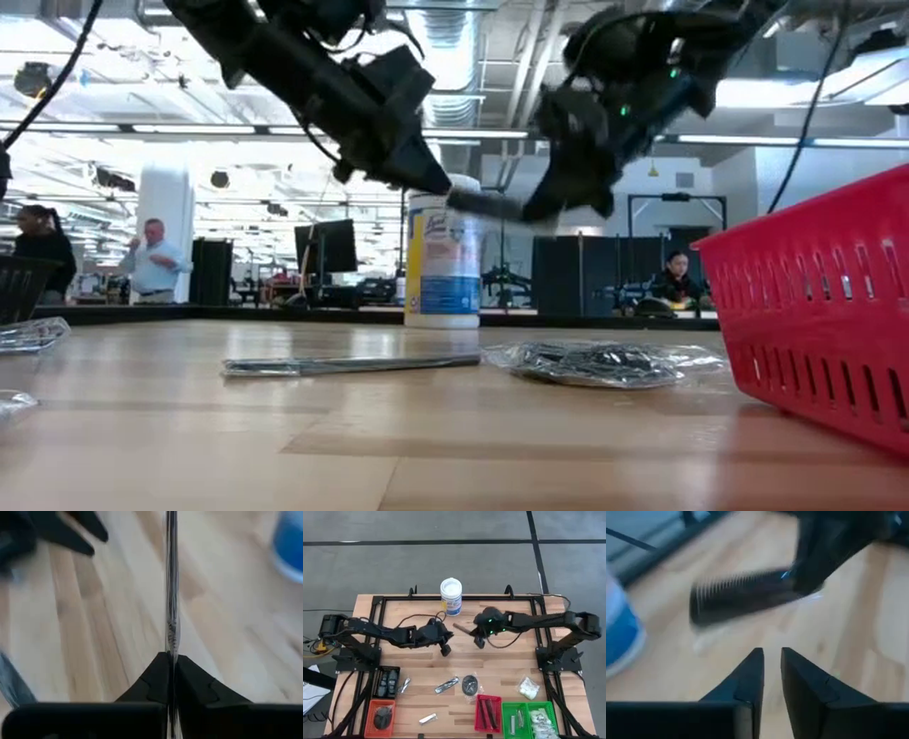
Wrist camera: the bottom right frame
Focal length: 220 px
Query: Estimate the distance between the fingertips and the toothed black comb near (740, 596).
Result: 0.063 m.
